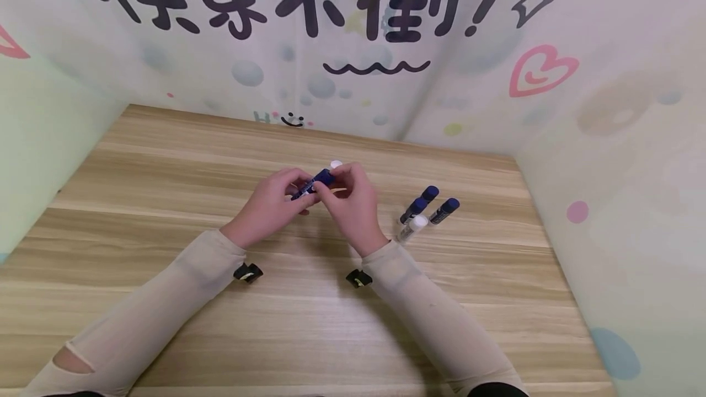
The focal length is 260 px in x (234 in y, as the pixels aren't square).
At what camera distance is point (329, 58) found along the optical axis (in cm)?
49.3

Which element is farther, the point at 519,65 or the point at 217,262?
the point at 519,65

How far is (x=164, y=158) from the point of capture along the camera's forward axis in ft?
1.796

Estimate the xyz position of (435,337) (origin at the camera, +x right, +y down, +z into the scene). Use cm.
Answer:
(11.1, 20.8, 35.6)

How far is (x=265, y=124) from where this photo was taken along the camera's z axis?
0.654m

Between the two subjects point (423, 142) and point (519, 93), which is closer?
point (519, 93)

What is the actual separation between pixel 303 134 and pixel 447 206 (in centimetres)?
39.5

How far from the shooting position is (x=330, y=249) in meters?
0.504

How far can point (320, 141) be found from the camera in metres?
0.659

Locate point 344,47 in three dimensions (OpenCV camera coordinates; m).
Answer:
(-0.017, -0.298, 0.471)

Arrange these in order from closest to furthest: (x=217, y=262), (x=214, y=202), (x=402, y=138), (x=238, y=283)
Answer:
(x=217, y=262), (x=238, y=283), (x=214, y=202), (x=402, y=138)

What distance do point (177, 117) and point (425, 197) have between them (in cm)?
60.2

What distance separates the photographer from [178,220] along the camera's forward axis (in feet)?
1.580

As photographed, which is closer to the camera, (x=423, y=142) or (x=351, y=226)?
(x=351, y=226)

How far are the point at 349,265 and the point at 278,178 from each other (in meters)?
0.221

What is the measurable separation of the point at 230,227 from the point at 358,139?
43.0 centimetres

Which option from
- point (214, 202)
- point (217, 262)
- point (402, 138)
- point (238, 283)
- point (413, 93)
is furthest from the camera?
point (402, 138)

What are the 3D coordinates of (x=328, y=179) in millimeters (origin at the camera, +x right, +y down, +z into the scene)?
(-40, -34, 417)

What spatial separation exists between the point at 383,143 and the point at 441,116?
0.157 m

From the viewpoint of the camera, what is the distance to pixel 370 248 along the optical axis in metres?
0.375

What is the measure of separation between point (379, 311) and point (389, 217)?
0.210 m

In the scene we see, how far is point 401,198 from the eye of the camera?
60.6cm

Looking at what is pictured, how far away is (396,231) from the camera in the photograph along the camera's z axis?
55.4cm
